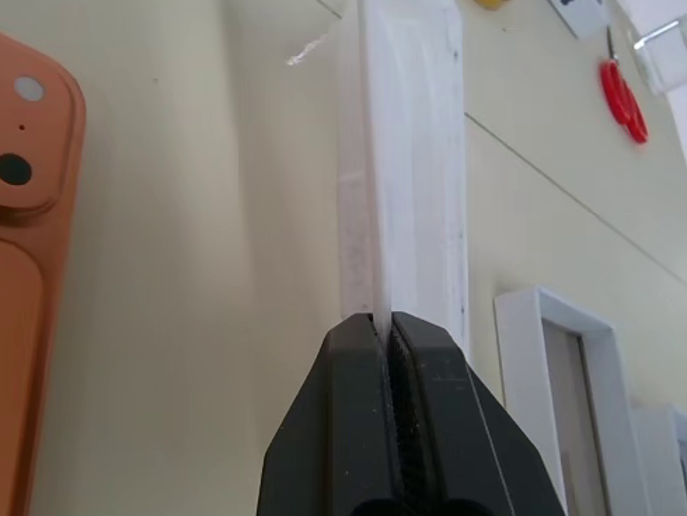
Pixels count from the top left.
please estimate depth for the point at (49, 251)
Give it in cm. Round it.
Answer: roughly 11 centimetres
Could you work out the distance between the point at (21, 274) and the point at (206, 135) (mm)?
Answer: roughly 80 millimetres
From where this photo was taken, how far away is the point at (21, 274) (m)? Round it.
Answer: roughly 0.11 metres
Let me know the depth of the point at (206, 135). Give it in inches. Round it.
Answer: roughly 7 inches
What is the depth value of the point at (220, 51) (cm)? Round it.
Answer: roughly 19 centimetres
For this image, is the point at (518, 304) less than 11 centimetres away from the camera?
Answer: no
